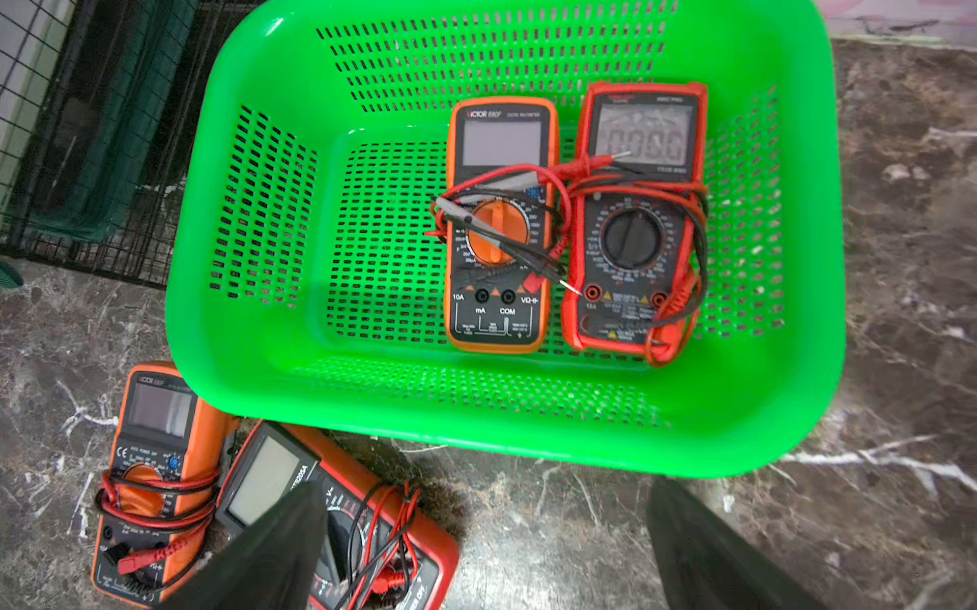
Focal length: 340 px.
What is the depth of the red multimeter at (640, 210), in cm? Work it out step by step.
Physical span ≈ 16.6 cm
Edge pixels: (627, 353), (652, 83)
Apparent span = sqrt((652 - 627)^2 + (353 - 83)^2) = 271 px
Depth = focal length * physical span / apparent span = 340 * 16.6 / 271 = 20.8 cm
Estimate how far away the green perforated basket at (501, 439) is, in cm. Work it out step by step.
Physical span ≈ 37.2 cm
Edge pixels: (175, 239), (842, 239)
Apparent span = 842 - 175 = 667 px
Depth = focal length * physical span / apparent span = 340 * 37.2 / 667 = 19.0 cm
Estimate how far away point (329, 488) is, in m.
0.254
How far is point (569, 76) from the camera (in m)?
0.255
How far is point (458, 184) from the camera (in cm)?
23.7
